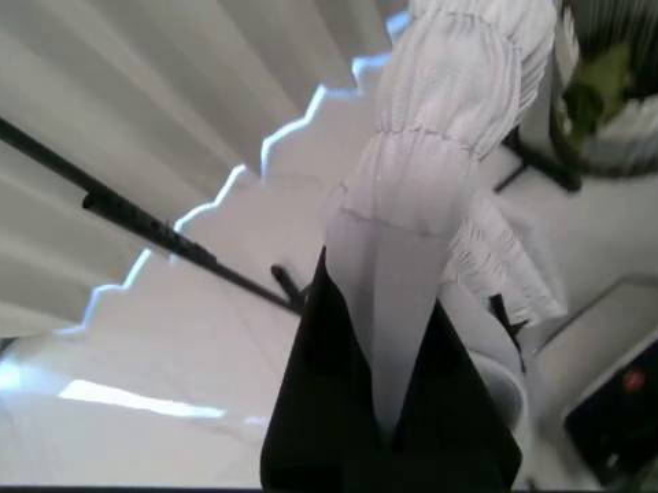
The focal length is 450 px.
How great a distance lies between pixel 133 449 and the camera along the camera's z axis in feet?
4.18

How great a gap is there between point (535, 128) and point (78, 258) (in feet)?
4.54

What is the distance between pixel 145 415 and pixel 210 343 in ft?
0.93

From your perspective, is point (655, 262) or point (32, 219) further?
point (32, 219)

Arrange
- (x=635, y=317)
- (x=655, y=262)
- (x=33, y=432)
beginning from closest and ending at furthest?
(x=635, y=317)
(x=655, y=262)
(x=33, y=432)

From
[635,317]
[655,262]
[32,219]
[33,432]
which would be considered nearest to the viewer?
[635,317]

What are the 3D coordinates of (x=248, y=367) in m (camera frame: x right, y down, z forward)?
(-0.223, 0.339, 1.243)

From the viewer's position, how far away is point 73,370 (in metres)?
1.47

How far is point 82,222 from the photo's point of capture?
127.5 centimetres

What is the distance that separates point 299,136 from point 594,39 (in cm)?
85.4

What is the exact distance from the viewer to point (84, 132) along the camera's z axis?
3.710ft

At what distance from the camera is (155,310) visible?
143.2cm

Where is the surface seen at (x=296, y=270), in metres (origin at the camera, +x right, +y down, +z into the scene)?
(-0.094, 0.070, 1.305)

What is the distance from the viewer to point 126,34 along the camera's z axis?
1025 millimetres

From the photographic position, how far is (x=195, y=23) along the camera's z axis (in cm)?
110.1

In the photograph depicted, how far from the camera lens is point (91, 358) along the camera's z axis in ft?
4.79

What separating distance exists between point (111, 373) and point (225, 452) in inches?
19.67

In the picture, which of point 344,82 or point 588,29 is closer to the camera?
point 588,29

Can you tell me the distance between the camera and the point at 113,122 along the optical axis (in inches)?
45.38

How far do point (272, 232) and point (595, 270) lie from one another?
2.865ft

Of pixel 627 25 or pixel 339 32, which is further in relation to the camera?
pixel 339 32

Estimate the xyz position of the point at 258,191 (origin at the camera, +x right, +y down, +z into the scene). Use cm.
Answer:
(-23.1, -18.2, 146.5)

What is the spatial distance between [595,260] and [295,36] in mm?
990
